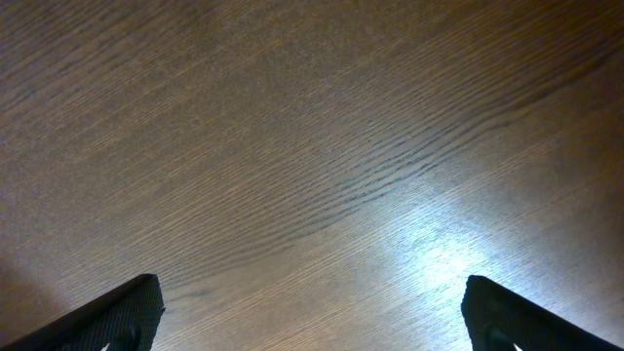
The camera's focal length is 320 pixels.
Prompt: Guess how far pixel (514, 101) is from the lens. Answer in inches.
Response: 9.1 in.

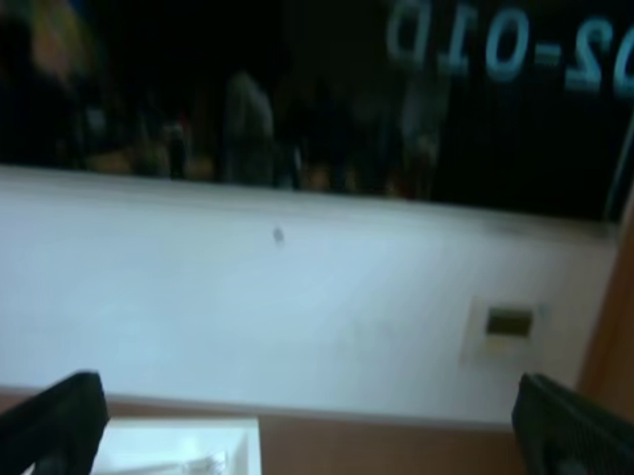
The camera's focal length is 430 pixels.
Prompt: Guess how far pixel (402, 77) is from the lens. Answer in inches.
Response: 25.0 in.

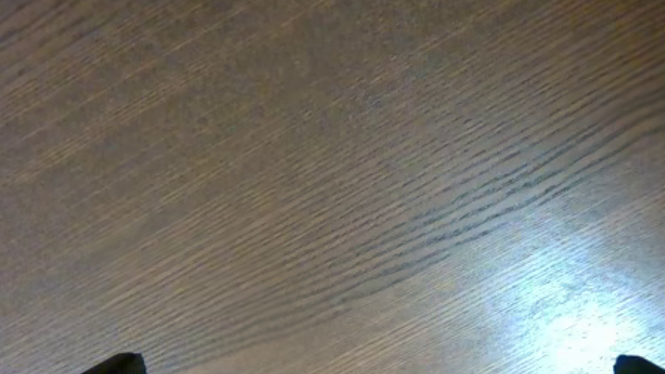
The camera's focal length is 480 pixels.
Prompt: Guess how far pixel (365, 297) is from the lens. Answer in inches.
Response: 9.7 in.

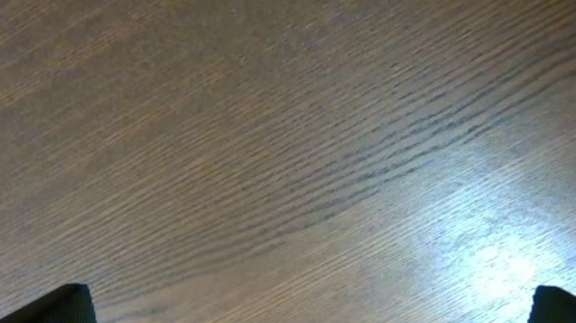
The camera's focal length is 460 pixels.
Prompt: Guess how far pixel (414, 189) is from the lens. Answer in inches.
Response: 9.6 in.

